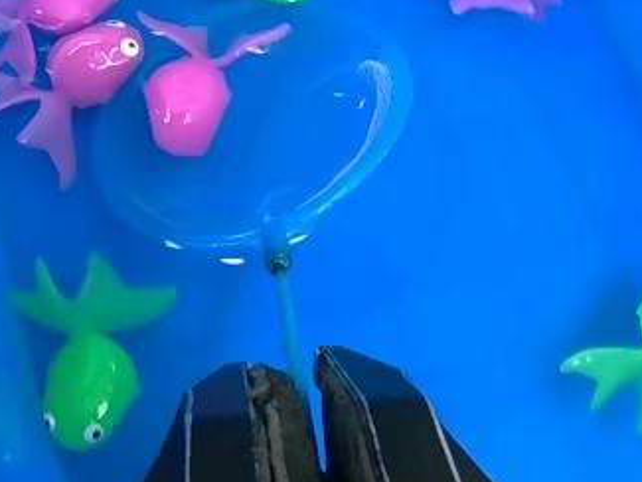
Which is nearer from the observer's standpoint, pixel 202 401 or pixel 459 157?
pixel 202 401

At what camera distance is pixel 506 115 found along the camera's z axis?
19.8 cm

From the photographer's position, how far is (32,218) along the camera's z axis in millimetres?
159

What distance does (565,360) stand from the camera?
0.17 m

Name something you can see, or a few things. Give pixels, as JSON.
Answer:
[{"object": "net", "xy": [245, 153]}]

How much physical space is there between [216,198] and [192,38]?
44mm

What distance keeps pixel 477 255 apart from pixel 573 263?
2.3 cm

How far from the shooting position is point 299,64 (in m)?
0.19

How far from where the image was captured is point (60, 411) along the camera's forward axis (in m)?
0.14

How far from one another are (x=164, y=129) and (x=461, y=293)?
7.4 centimetres

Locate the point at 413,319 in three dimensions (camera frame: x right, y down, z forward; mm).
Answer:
(20, 17, 171)

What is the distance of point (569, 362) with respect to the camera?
172mm

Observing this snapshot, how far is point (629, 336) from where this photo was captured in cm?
17.8

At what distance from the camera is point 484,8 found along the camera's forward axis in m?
0.21

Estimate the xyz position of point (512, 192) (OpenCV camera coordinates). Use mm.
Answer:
(44, -11, 189)

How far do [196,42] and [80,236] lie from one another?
56mm

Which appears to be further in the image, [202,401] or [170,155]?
[170,155]
